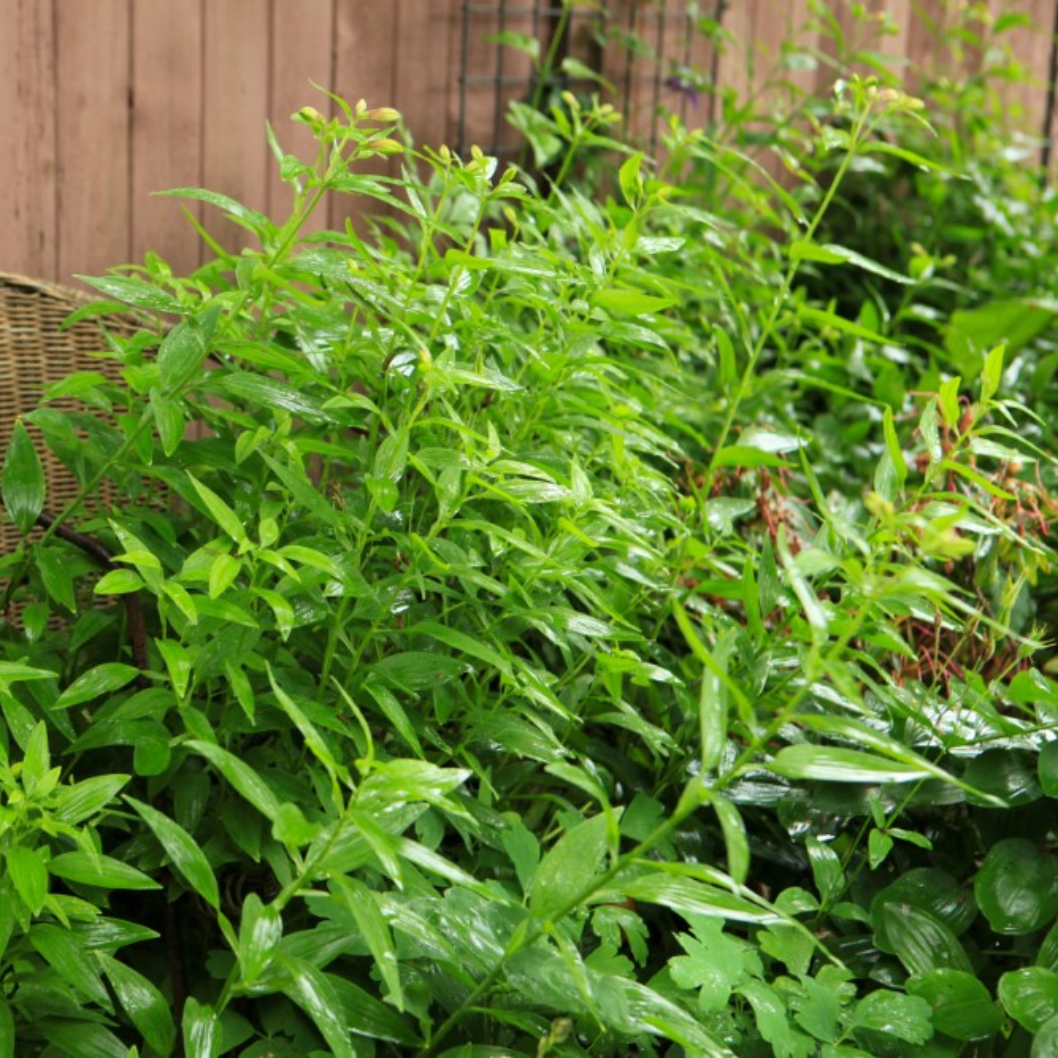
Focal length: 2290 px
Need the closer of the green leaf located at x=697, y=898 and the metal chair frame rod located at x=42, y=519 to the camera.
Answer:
the green leaf
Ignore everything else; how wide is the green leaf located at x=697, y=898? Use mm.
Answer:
26 mm
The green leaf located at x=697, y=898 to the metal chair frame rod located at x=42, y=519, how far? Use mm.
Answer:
778 mm
